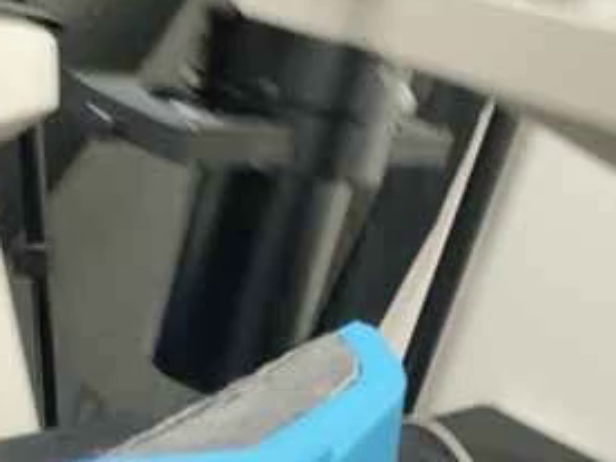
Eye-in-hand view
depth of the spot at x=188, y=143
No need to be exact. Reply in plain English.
Close to 23 centimeters.
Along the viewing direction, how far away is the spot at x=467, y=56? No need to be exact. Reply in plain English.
The spot at x=467, y=56 sits about 22 centimeters away.
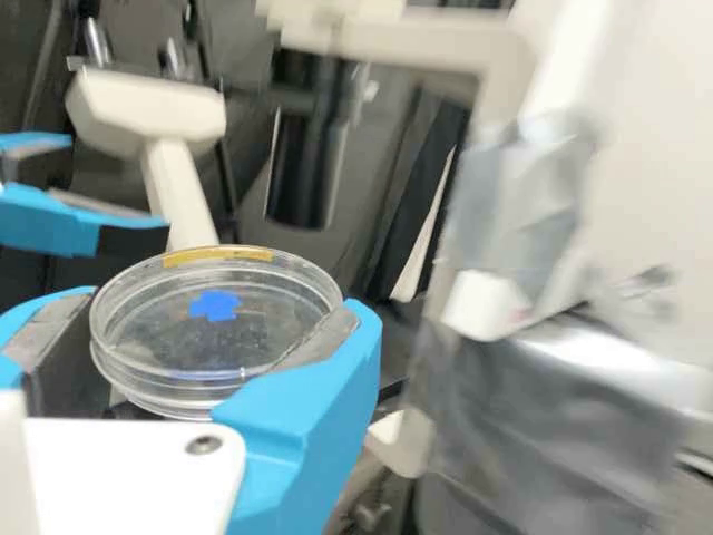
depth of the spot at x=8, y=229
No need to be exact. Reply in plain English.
Close to 31 centimeters.
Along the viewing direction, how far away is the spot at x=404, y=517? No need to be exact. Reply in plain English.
The spot at x=404, y=517 sits about 25 centimeters away.
